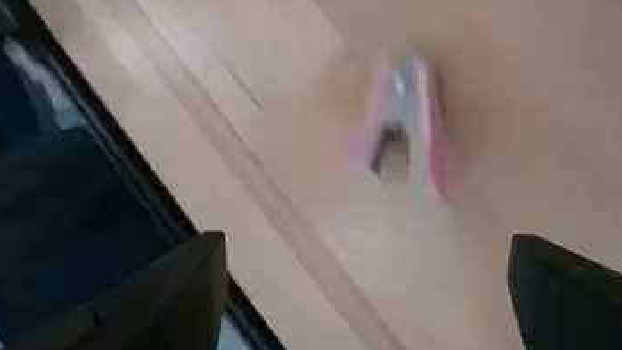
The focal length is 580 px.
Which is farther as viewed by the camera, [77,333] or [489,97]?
[489,97]

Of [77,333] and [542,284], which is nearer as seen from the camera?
[77,333]

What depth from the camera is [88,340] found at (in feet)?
0.21

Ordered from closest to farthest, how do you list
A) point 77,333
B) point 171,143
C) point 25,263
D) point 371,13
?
point 77,333
point 371,13
point 171,143
point 25,263

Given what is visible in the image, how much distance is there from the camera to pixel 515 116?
0.718 ft

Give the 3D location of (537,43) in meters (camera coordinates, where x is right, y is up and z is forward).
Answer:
(0.081, 0.047, 0.203)

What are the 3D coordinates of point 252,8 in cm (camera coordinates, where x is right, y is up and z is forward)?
(-2.9, 8.2, 28.2)

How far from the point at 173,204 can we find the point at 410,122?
0.670 ft

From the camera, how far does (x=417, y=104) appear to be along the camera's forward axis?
9.57 inches

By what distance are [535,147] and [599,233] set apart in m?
0.04

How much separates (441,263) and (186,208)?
18.5cm

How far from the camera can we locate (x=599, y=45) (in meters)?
0.19

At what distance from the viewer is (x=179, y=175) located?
0.38 metres

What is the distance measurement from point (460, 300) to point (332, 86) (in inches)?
4.56

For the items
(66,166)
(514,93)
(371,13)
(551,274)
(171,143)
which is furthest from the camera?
(66,166)

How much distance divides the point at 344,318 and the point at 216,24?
0.572 feet

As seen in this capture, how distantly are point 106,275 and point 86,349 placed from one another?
2.315ft

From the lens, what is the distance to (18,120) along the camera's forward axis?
130.6 cm

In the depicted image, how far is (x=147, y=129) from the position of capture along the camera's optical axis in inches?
14.92

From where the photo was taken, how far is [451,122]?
0.777 feet

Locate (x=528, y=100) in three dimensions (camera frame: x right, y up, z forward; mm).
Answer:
(81, 28, 213)

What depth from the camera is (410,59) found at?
238 millimetres

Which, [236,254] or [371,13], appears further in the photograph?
[236,254]
